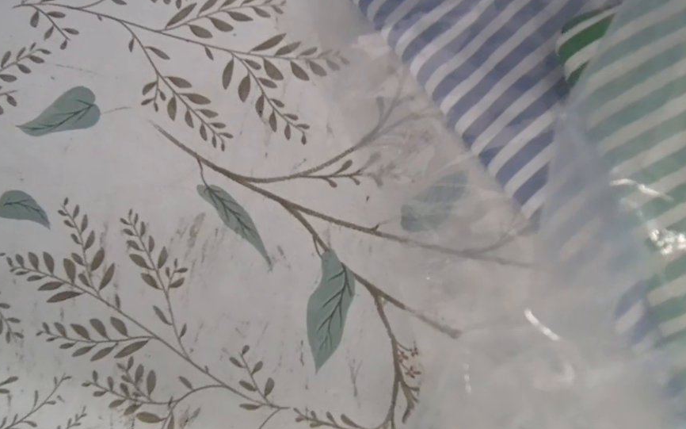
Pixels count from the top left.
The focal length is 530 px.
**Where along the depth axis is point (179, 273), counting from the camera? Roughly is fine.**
196 mm.

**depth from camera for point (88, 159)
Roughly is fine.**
It's about 215 mm away.

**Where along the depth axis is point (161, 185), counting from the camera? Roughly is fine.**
Maybe 210 mm.

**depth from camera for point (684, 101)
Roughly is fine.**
I'd estimate 167 mm.

